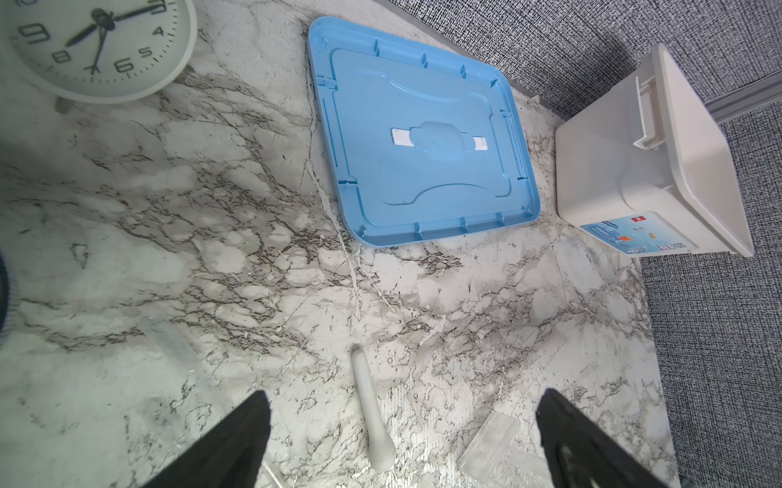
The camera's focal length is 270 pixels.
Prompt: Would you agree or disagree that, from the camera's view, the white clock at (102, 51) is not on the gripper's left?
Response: disagree

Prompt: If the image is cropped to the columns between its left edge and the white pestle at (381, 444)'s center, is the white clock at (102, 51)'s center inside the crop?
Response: yes

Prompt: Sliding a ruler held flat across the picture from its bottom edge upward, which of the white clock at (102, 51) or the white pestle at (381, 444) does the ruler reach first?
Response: the white pestle

